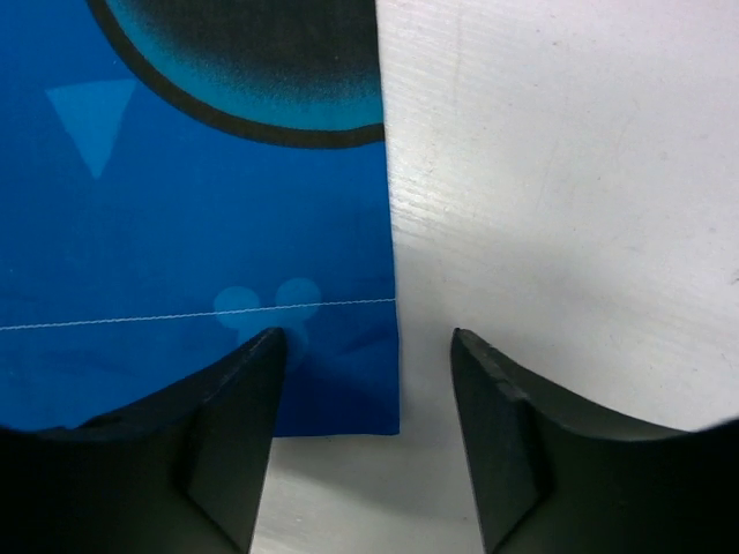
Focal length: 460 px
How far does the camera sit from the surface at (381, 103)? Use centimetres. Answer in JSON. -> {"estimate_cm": 15.0}
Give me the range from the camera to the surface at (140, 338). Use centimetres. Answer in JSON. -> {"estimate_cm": 15.4}
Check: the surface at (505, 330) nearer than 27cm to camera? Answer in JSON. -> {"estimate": true}
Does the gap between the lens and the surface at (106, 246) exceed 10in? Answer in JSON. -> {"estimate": false}
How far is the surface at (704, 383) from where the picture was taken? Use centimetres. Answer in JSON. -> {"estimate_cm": 14.7}
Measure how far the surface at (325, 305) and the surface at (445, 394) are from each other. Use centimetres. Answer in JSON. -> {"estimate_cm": 4.9}
